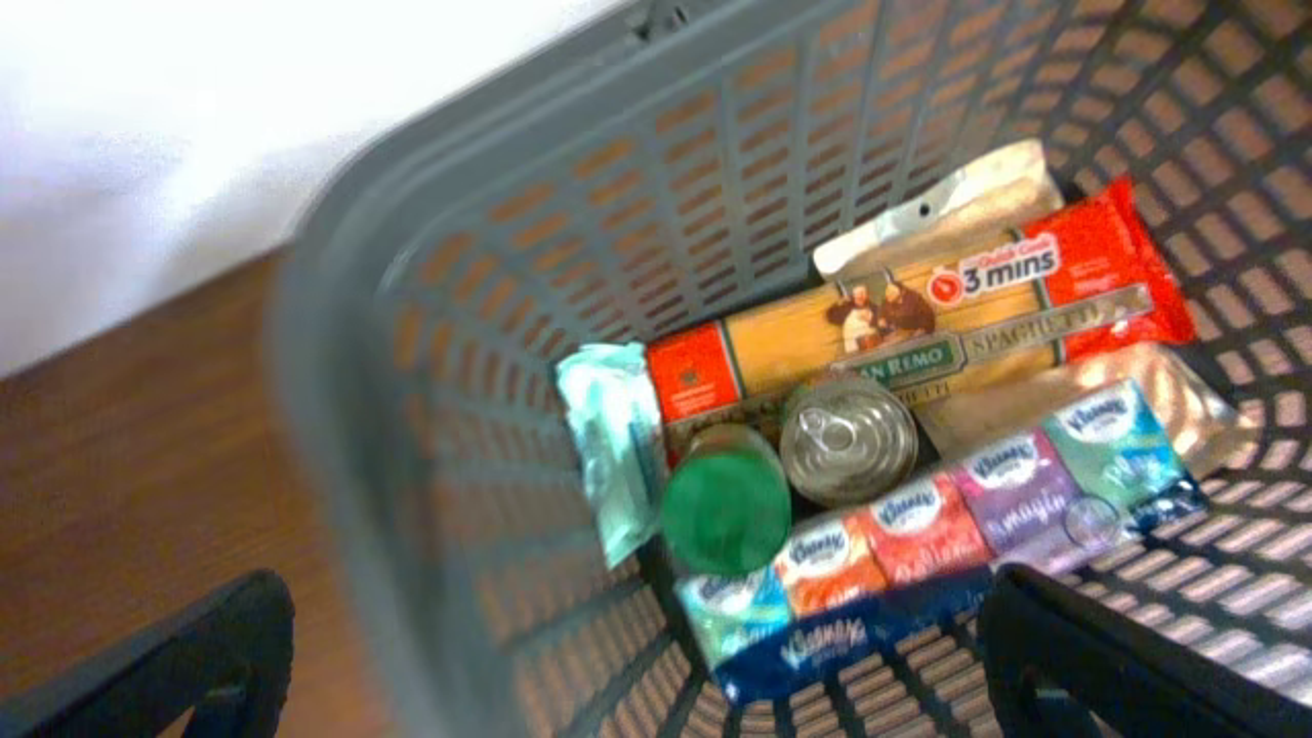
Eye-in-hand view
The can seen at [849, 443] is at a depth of 37.3cm.
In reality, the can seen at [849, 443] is 7.4cm wide.
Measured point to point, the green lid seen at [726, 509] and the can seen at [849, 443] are 8.7cm apart.
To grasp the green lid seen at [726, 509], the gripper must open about 6.4cm.
